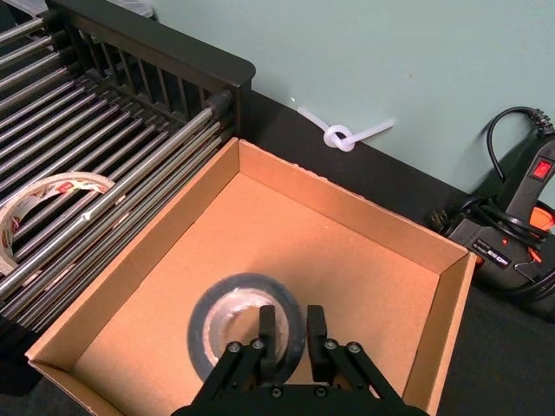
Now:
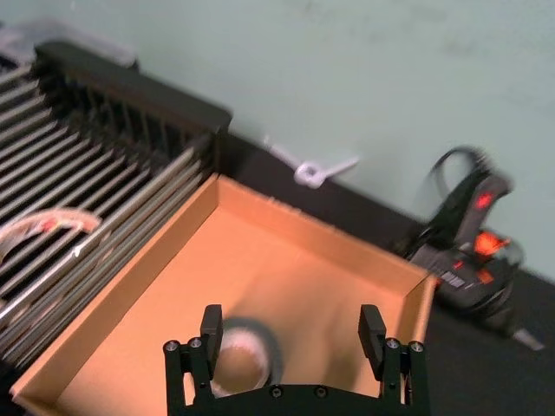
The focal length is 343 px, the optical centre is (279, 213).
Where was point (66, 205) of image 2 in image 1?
[80, 170]
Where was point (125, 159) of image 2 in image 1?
[142, 122]
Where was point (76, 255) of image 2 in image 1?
[87, 218]
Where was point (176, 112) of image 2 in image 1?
[194, 66]
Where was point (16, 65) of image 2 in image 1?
[28, 18]
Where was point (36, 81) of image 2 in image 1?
[49, 35]
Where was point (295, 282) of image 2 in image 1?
[320, 254]
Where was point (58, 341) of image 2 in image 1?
[71, 307]
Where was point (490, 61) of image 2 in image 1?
out of view
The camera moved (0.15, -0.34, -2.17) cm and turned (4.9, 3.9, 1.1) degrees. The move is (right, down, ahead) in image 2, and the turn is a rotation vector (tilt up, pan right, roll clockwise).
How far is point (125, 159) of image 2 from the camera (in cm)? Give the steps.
Same point in image 1: (142, 122)
Lens distortion: small
Without the rotation = (142, 122) rotated by (-4.9, -3.9, -1.1) degrees = (116, 153)
Parallax in x = 116 - 125 = -9 px, too small to triangulate
Estimated depth ≈ 34.5 cm
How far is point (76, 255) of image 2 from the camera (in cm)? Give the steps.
Same point in image 1: (87, 218)
Lens distortion: small
Without the rotation = (87, 218) rotated by (-4.9, -3.9, -1.1) degrees = (54, 252)
Parallax in x = 54 - 76 = -22 px
Pixels from centre = 54 - 279 = -225 px
Depth = (focal length × move right - pixels from centre × move ahead) / parallax = (343 × 0.15 - (-225) × (-2.17)) / (-22) = (51.45 - 488.25) / (-22) = -436.8 / (-22) = 19.9 cm
